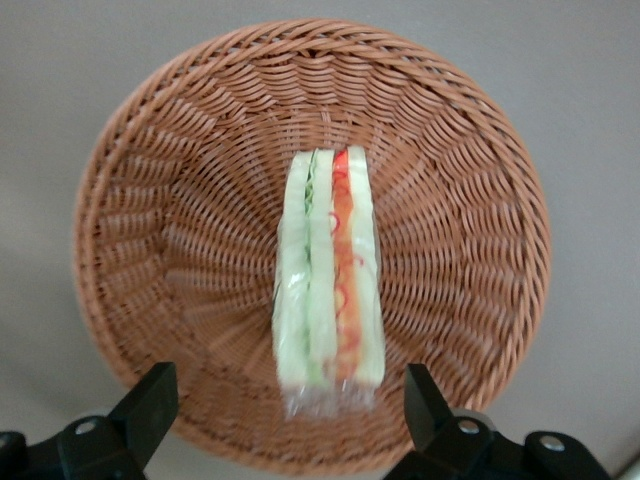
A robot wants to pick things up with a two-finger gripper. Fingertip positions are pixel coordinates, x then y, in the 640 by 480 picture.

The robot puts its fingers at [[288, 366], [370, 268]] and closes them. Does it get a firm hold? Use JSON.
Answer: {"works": false, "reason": "finger_hits_object"}

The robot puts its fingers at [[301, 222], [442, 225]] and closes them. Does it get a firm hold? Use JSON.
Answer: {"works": false, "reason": "finger_hits_object"}

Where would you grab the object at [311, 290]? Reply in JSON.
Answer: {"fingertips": [[251, 322], [406, 309]]}

